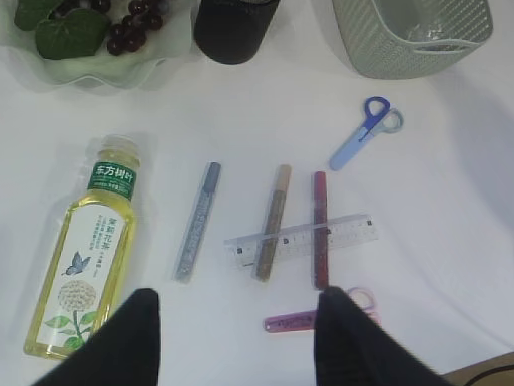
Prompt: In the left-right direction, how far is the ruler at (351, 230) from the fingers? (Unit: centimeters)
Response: Should be 12.6 cm right.

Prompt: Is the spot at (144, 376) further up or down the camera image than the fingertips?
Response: In the camera image, the spot at (144, 376) appears further down.

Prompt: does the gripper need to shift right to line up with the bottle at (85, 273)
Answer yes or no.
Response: no

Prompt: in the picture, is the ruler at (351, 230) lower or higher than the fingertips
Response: The ruler at (351, 230) is higher in the picture.

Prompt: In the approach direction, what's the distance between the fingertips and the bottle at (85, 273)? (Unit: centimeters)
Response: Around 25.1 cm forward.

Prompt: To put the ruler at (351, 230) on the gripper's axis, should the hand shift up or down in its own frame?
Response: In gripper coordinates, pointing straight at the ruler at (351, 230) requires the gripper to move down.

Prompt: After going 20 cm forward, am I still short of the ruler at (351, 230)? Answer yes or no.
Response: yes

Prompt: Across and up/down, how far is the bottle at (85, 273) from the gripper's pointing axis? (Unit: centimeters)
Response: It's 12.1 cm left and 13.4 cm down in the gripper's frame.

